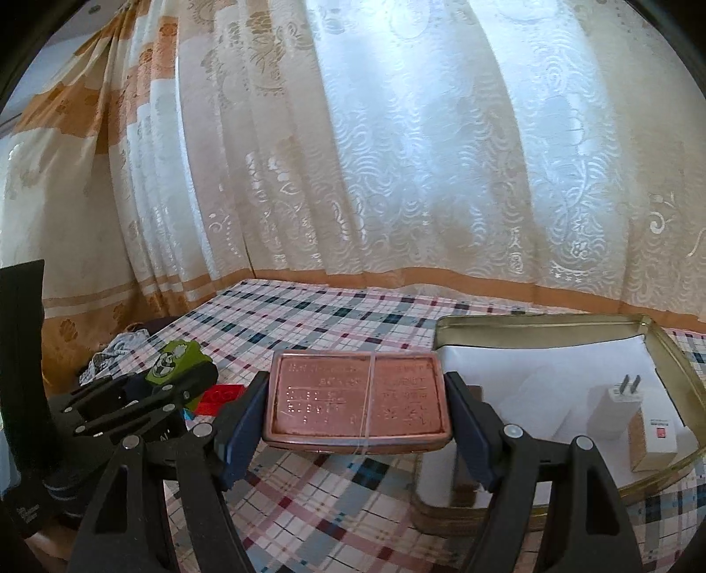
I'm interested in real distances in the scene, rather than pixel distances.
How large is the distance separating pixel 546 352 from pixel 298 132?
18.46 inches

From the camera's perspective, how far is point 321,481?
174 millimetres

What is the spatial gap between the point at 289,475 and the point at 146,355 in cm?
38.2

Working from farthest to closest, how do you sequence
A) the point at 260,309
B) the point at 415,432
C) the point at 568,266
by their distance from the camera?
the point at 260,309, the point at 568,266, the point at 415,432

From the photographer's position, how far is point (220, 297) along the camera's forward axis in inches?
22.44

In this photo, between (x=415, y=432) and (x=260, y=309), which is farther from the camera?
(x=260, y=309)

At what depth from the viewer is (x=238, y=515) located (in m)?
0.14

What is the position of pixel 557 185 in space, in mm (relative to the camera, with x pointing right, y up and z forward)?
(251, 148, 245)

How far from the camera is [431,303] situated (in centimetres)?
39.8

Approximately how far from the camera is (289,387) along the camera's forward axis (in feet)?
0.34

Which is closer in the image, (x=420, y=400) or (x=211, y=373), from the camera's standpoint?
(x=420, y=400)

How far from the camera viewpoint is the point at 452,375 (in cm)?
10.6

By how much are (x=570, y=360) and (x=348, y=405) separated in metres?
0.26

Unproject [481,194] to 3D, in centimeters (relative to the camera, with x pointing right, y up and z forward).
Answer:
(16.3, 14.3, 30.7)

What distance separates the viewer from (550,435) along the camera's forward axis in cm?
15.8

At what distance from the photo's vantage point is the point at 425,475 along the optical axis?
16.1 cm

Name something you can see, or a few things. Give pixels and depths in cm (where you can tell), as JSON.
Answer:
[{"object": "open tin", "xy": [675, 352]}, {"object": "copper case", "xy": [358, 402], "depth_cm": 10.0}]

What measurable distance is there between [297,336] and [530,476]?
348 mm
